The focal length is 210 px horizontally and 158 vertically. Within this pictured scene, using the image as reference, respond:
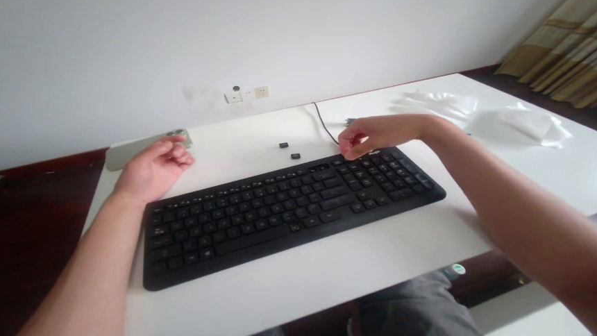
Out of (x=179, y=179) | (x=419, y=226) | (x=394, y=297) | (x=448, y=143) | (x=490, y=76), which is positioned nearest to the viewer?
(x=448, y=143)

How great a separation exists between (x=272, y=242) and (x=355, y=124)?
25.4 centimetres

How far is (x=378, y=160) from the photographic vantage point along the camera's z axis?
1.192ft

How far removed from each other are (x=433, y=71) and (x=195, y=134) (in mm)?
1797

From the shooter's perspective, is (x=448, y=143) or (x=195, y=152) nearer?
(x=448, y=143)

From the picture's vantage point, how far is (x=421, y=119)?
0.27 metres

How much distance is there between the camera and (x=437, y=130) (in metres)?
0.27

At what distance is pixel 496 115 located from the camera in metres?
0.44

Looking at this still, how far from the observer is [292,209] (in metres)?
0.31

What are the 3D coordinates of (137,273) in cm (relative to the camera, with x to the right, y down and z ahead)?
(-20.0, 17.2, 27.4)

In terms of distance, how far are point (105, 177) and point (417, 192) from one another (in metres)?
0.53

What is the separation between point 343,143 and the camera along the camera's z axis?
371 millimetres

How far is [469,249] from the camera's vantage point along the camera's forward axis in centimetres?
29.4

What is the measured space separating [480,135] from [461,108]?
0.09 metres

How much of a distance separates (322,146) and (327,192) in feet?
0.43

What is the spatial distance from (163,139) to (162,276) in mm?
240

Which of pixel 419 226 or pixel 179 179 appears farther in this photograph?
pixel 179 179

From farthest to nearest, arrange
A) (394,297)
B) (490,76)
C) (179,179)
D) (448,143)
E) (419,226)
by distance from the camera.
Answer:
(490,76)
(394,297)
(179,179)
(419,226)
(448,143)

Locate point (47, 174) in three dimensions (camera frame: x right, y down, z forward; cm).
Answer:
(-184.3, 6.6, 148.8)

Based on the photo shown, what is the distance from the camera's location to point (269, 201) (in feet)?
1.05

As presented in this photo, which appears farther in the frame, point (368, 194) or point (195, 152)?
point (195, 152)

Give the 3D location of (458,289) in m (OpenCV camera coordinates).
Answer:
(0.530, 0.528, 0.801)

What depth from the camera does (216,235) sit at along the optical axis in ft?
0.96
